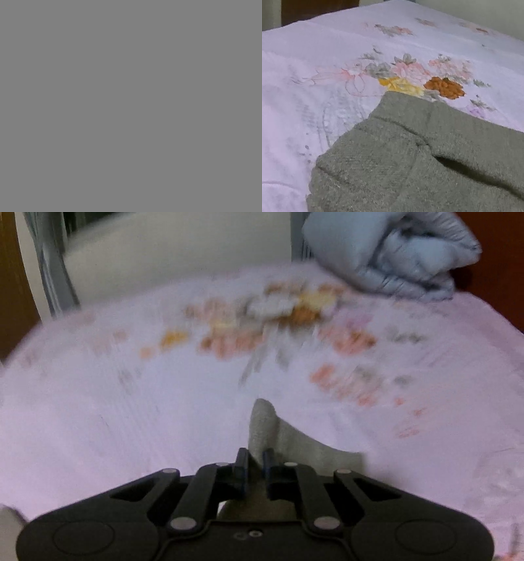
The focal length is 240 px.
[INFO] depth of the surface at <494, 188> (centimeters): 15
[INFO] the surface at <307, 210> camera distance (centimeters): 14
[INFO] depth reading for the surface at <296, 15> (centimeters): 200
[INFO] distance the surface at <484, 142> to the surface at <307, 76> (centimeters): 24
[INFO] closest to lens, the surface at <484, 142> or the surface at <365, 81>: surface at <484, 142>
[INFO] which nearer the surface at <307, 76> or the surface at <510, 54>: surface at <307, 76>
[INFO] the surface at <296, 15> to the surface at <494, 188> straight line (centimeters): 228
